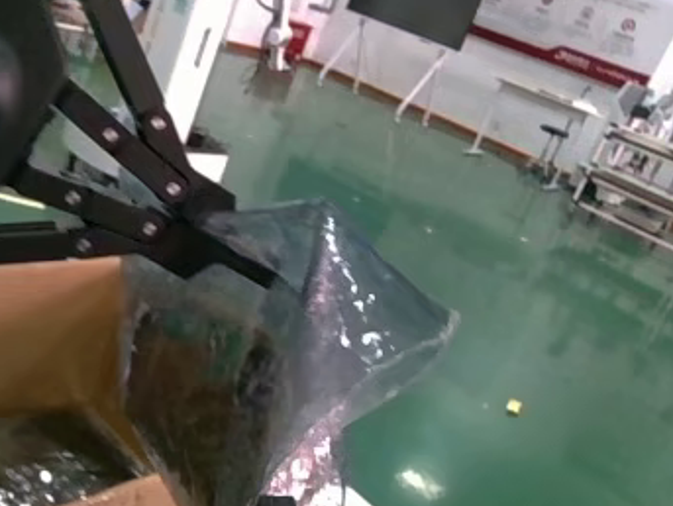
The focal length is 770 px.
- How far does the camera sit from the surface at x=666, y=248?
- 250in.
- How far does the surface at x=103, y=416 lie from the point of view of this shot?
- 27in.
- The surface at x=144, y=116 is how far from the camera?
- 9in.
- From the camera's viewpoint, is the surface at x=50, y=350 closer in than the surface at x=628, y=53? True or false?
- True.
